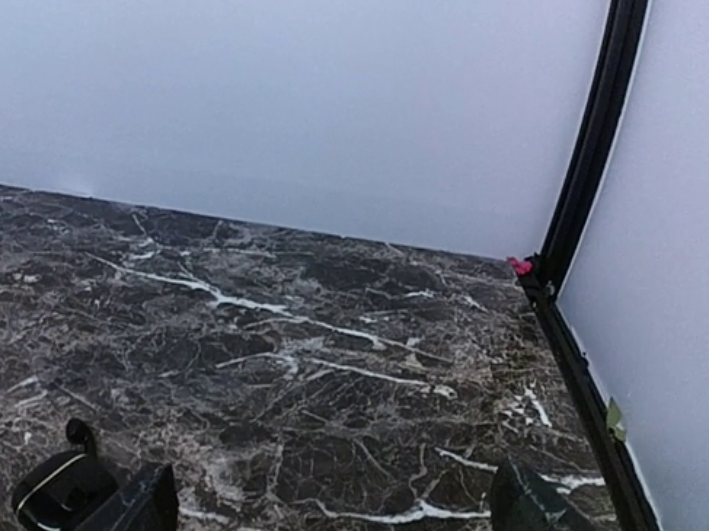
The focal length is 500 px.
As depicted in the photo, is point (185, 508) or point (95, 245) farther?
point (95, 245)

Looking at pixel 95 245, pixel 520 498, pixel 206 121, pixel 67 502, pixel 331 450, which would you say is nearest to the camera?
pixel 520 498

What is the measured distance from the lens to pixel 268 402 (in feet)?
1.013

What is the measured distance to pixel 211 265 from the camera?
0.437m

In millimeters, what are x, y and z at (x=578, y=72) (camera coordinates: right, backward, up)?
(241, -467, 202)

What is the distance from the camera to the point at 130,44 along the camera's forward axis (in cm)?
46.0

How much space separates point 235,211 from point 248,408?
29.9 cm

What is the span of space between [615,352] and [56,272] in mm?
510

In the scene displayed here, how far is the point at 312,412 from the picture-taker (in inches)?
12.13

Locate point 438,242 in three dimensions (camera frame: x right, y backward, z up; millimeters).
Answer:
(97, -567, 26)

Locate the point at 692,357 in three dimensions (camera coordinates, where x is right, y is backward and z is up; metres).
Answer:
(0.252, -0.312, -0.071)

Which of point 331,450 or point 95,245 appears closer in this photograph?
point 331,450

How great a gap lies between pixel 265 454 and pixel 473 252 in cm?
37.8

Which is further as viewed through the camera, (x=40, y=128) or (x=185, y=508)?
(x=40, y=128)

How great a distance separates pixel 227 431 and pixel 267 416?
0.090 feet

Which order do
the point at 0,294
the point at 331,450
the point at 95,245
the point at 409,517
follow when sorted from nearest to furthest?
1. the point at 409,517
2. the point at 331,450
3. the point at 0,294
4. the point at 95,245

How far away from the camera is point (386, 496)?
0.261m

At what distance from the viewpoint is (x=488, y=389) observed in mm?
353

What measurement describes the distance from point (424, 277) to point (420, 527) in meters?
0.270

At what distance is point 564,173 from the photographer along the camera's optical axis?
1.720ft

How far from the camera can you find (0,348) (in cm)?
29.1

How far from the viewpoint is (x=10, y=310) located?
12.83 inches

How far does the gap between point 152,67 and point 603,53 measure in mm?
479
